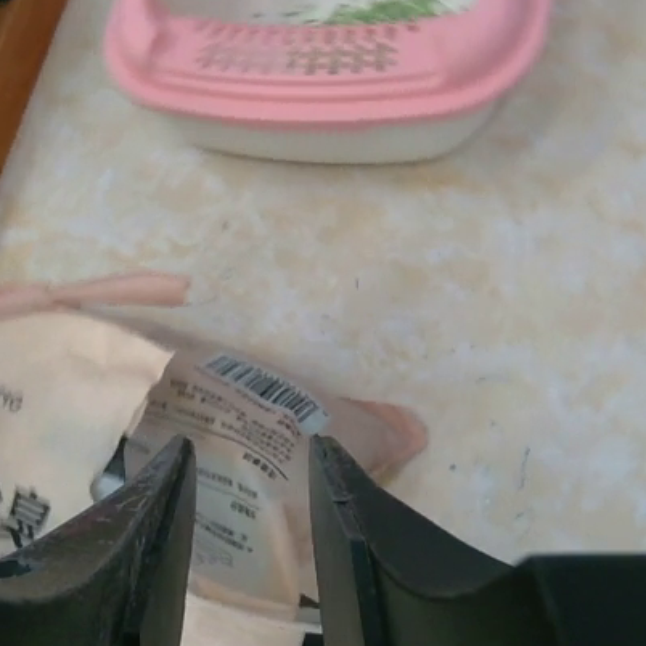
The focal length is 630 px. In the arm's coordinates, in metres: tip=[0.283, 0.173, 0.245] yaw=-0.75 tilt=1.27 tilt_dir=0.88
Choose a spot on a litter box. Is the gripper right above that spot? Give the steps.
Litter box: at (310, 68)
Spot straight below the gripper: (326, 551)
Error right in the image ≈ 0.005 m, ignoring height (the point only appears left of the landing spot because of the viewpoint)
Error up in the image ≈ 0.260 m
Image right, in the arm's axes = (cos(yaw), sin(yaw)) = (cos(-0.75), sin(-0.75)) = (0.732, -0.682)
Image up, in the arm's axes = (-sin(yaw), cos(yaw)) = (0.682, 0.732)
Move = error right × image right + error up × image up = 0.005 × (0.732, -0.682) + 0.260 × (0.682, 0.732) = (0.181, 0.187) m
Goal = tip + move = (0.283, 0.173) + (0.181, 0.187) = (0.464, 0.360) m
Distance to move = √(0.181² + 0.187²) = 0.260 m
Lined up (within 0.02 m)? 0.260 ≥ 0.02, so no
